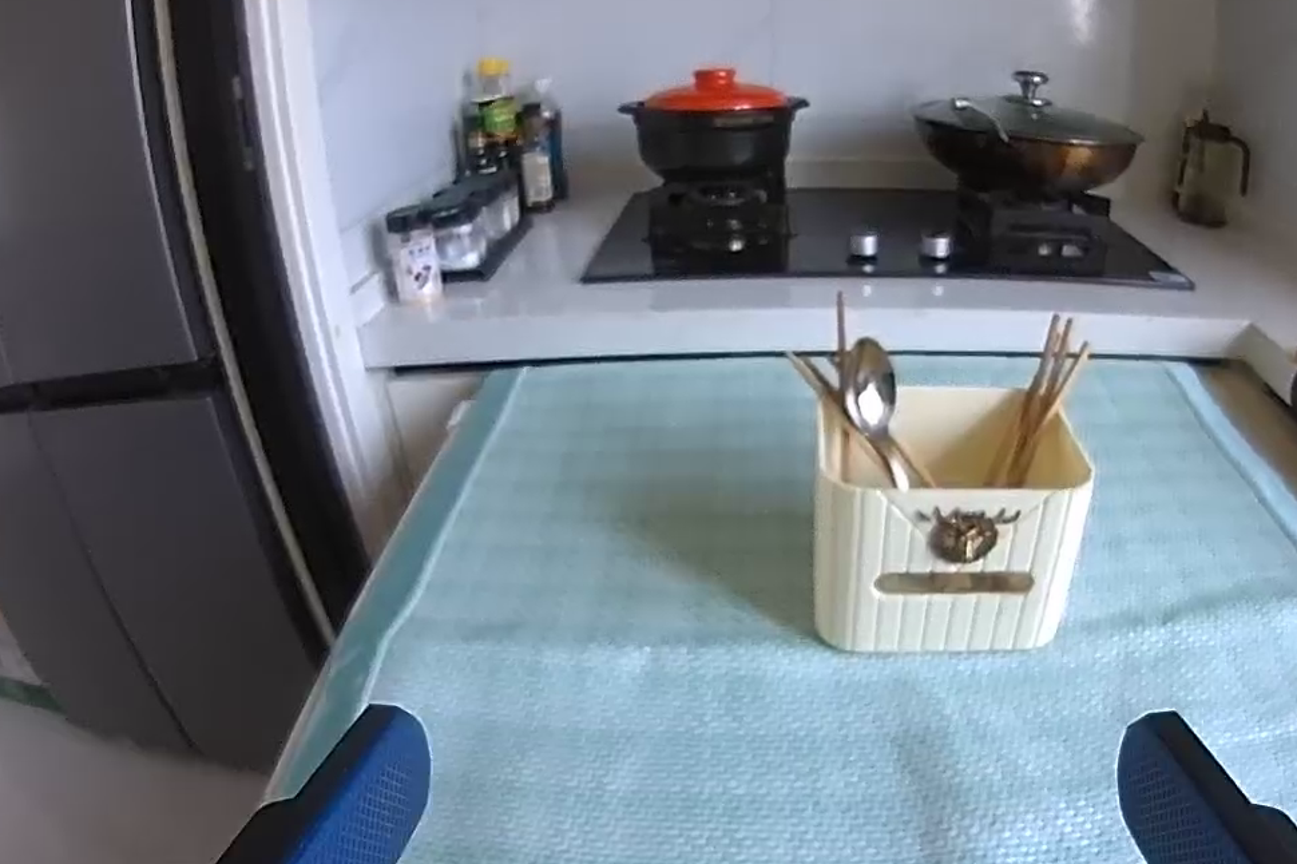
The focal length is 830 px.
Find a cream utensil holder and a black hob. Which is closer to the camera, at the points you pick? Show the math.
Cream utensil holder: at (927, 569), depth ≈ 48.0 cm
Black hob: at (749, 232), depth ≈ 104.4 cm
Compare the depths: 48.0 < 104.4
Closer to the camera: cream utensil holder
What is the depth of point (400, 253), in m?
0.861
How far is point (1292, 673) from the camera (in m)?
0.482
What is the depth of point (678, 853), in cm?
40.0
